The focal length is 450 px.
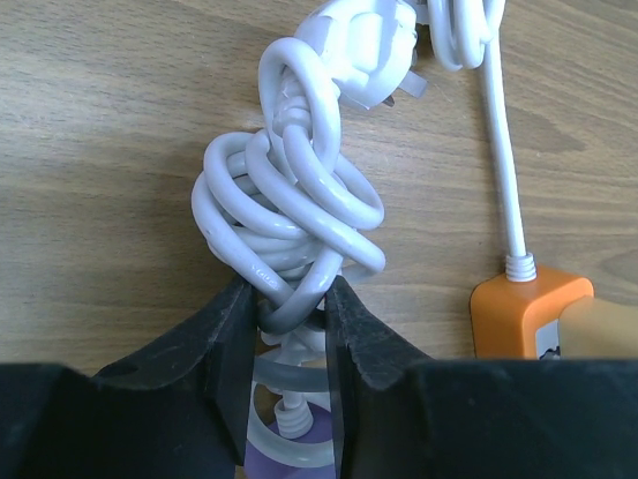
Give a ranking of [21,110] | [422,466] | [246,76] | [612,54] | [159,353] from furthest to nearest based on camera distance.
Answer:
[612,54]
[246,76]
[21,110]
[159,353]
[422,466]

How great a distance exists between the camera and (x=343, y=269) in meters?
0.155

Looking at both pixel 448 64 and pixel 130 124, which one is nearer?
pixel 130 124

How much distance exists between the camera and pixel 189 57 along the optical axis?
0.151 m

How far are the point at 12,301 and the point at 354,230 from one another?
110 millimetres

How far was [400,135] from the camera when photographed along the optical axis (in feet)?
0.633

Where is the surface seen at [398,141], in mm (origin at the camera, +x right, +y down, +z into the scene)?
(34, -42, 193)

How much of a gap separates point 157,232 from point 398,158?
10.3 centimetres

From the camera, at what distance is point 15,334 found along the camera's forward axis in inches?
5.58

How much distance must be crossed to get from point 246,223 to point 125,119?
5.9 centimetres

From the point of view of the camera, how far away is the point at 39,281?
5.60 inches

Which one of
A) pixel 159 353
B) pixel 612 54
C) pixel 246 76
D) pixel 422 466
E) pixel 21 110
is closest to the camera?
pixel 422 466

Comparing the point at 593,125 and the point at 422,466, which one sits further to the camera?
the point at 593,125

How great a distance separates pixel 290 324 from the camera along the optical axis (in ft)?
0.445

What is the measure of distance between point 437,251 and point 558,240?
0.274 feet

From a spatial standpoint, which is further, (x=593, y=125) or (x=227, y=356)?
(x=593, y=125)

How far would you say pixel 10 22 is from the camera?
0.421ft

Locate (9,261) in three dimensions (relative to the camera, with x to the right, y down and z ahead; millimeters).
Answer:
(-97, 7, 138)

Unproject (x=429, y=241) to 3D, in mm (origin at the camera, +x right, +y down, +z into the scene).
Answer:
(51, 1, 208)

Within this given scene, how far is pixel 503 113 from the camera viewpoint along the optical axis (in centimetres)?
20.3

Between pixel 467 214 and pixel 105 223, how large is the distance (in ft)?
0.517

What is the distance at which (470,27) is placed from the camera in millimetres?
152

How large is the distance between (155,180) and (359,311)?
0.088 metres
